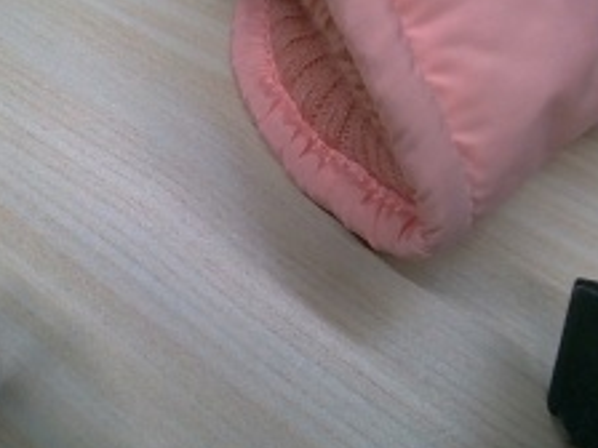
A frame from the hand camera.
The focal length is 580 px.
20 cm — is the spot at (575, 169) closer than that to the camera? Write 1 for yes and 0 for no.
1
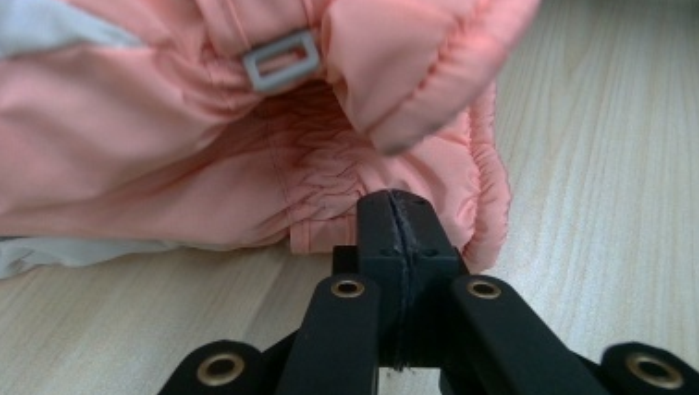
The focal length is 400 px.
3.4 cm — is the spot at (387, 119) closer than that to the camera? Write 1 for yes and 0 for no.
0
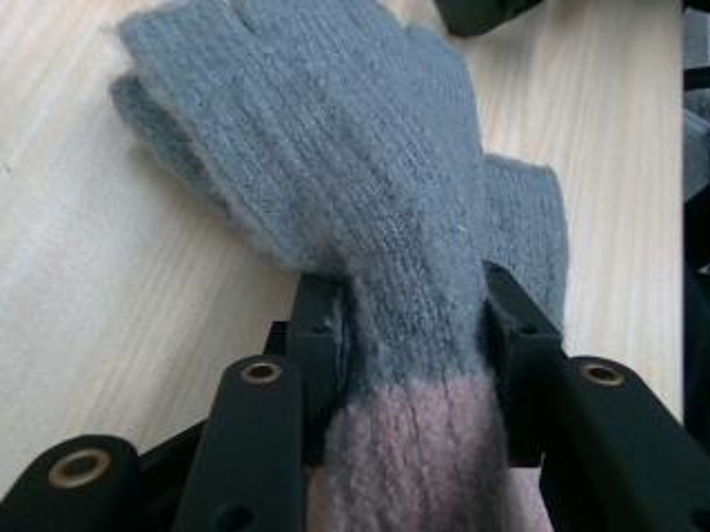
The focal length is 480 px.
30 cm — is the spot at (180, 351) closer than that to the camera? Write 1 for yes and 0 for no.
1
